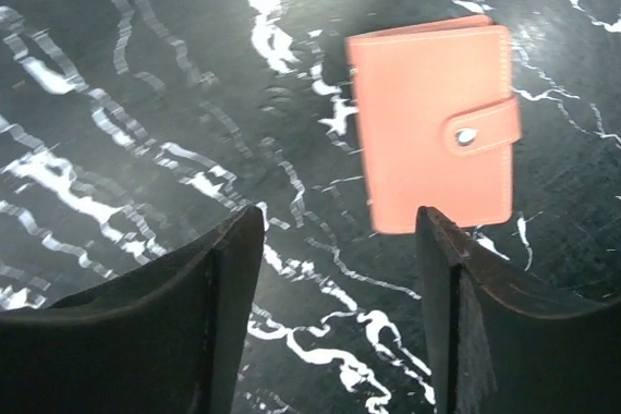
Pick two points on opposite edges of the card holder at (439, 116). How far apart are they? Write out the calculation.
True span ≈ 8.1 cm
Edges: (358, 136), (518, 115)
Span in pixels = √((518 - 358)² + (136 - 115)²) = 161 px
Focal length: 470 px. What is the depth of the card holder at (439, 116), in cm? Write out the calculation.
Depth = focal length × true span / span in pixels = 470 × 8.1 / 161 = 23.6 cm
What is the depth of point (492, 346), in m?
0.061
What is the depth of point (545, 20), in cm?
23.6
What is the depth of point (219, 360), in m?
0.096
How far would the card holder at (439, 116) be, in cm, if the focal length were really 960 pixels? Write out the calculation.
Depth = focal length × true span / span in pixels = 960 × 8.1 / 161 = 48.3 cm
